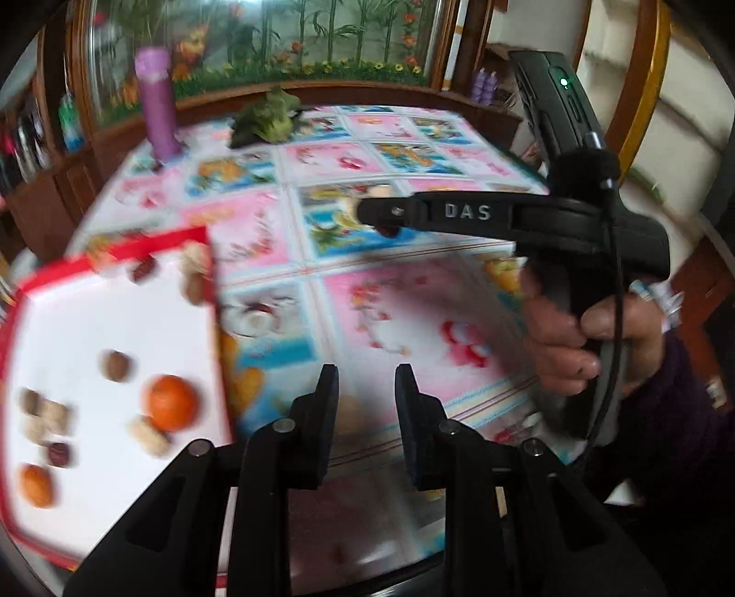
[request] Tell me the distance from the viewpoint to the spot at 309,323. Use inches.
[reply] 7.8 inches.
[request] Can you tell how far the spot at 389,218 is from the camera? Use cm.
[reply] 16.2 centimeters.
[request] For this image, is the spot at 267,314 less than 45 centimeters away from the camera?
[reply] Yep.
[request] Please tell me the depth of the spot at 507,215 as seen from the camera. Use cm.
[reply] 9.0 centimeters.
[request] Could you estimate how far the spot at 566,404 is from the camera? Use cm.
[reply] 12.7 centimeters.
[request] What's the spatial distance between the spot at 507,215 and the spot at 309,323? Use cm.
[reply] 14.9 centimeters.
